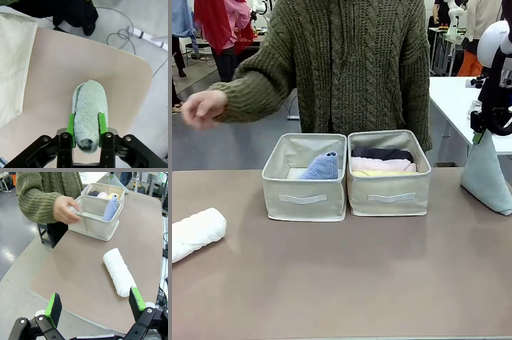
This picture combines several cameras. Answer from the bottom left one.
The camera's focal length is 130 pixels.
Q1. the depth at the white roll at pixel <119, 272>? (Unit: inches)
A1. 20.4 inches

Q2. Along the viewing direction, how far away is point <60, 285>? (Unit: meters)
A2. 0.574 meters

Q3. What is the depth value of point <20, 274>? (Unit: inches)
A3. 63.5 inches

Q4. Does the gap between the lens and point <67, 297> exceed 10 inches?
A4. Yes

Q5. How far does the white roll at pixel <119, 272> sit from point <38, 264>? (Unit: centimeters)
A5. 141.3 centimeters

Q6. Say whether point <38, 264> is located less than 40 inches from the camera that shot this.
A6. No

